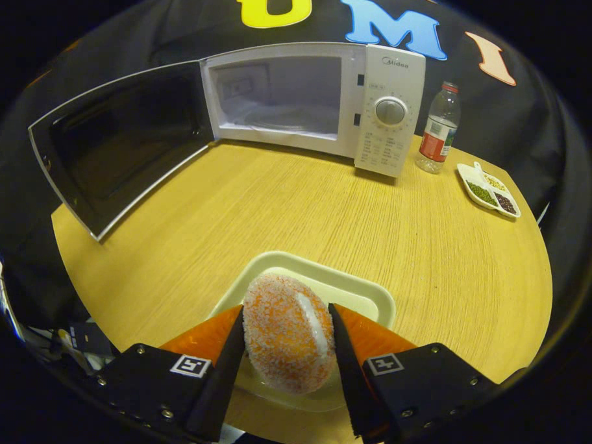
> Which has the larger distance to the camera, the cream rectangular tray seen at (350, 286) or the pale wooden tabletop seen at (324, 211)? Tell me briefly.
the pale wooden tabletop
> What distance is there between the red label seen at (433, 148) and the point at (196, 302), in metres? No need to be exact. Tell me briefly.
Roughly 0.45 m in a straight line.
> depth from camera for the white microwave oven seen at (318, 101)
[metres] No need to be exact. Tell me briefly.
Roughly 0.41 m from the viewpoint.
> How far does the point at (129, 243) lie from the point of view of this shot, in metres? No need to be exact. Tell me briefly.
0.22 m or so.
